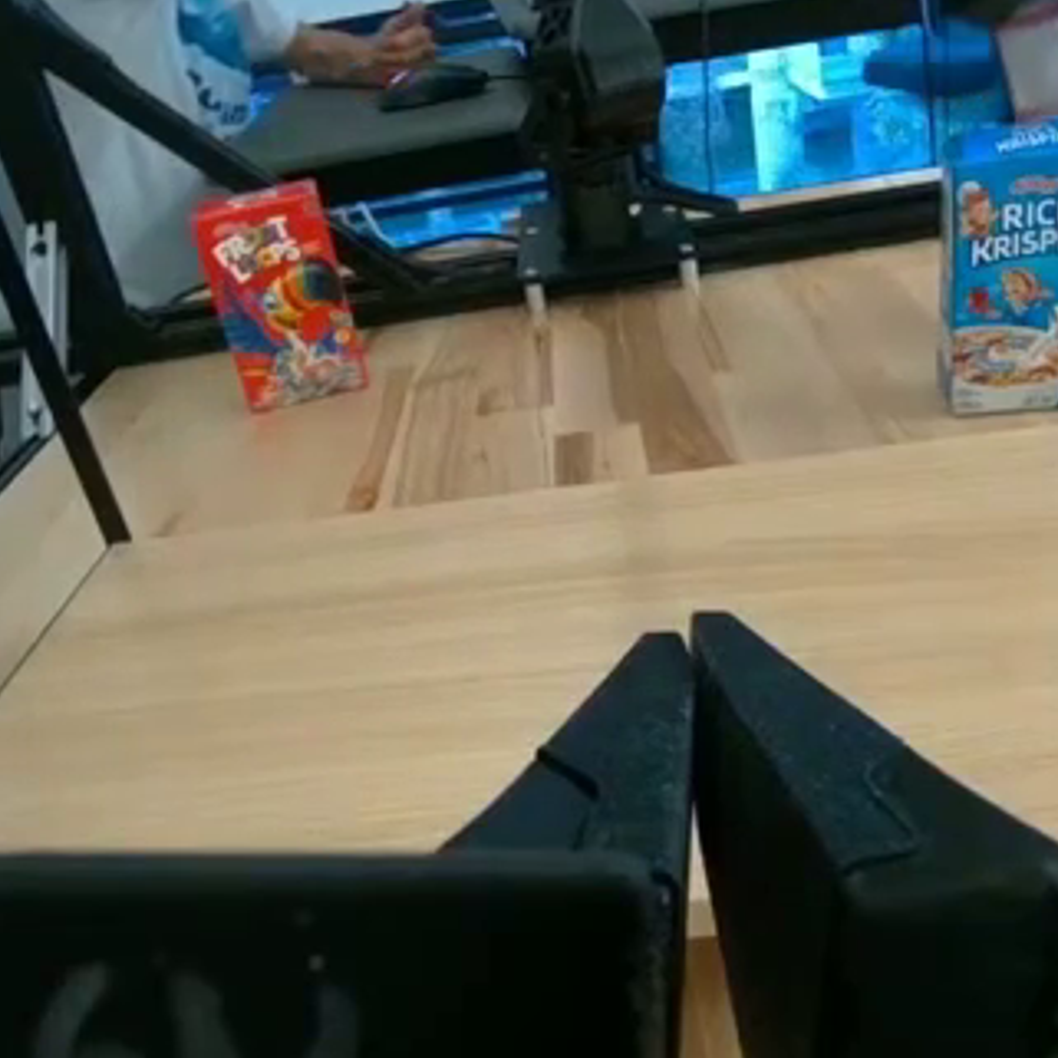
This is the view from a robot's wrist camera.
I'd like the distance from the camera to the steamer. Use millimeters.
Not visible.
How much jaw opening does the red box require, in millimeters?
74
